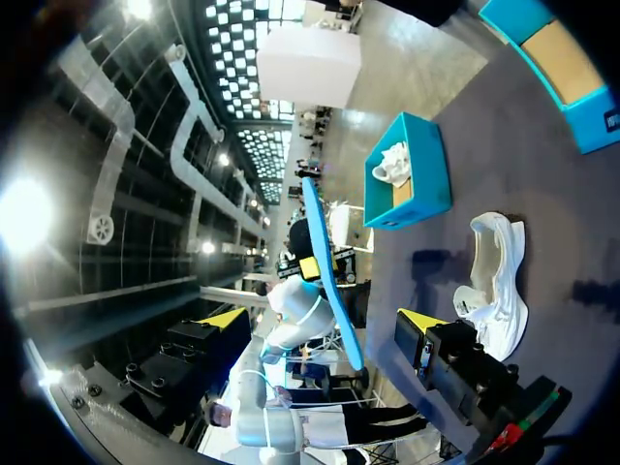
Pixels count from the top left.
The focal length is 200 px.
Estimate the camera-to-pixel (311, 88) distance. 475 cm.
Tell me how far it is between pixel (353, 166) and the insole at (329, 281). 449 cm.
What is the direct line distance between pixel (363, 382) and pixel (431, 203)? 312 cm.
